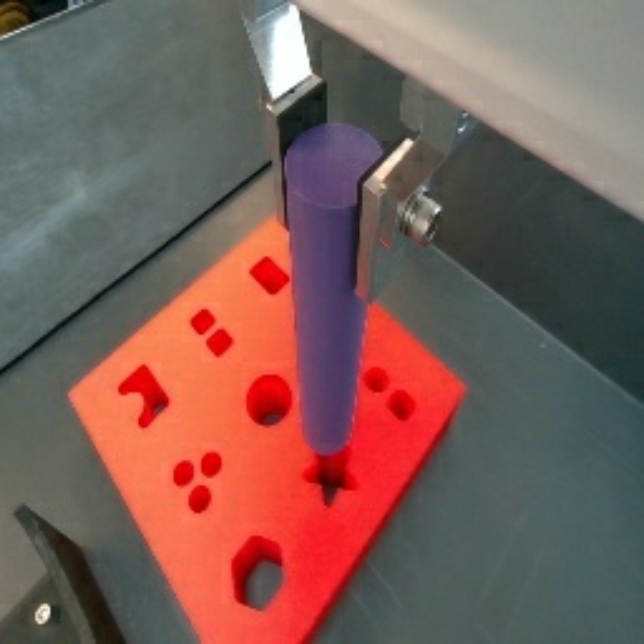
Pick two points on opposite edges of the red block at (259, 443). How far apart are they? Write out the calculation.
Real size ~ 22.6 cm
Opposite edges: (139, 332), (368, 545)
Size in the image = sqrt((368 - 139)**2 + (545 - 332)**2) = 313 px
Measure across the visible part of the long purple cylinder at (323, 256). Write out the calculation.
Real size ~ 14.0 cm
Opposite edges: (306, 440), (336, 124)
Size in the image = sqrt((336 - 306)**2 + (440 - 124)**2) = 317 px
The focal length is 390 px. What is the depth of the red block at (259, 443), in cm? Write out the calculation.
Depth = focal length * real size / size in the image = 390 * 22.6 / 313 = 28.2 cm
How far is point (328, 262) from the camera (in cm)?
12.9
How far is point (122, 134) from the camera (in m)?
0.438
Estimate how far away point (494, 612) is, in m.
0.280
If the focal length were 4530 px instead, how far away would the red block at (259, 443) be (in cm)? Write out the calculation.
Depth = focal length * real size / size in the image = 4530 * 22.6 / 313 = 327.1 cm
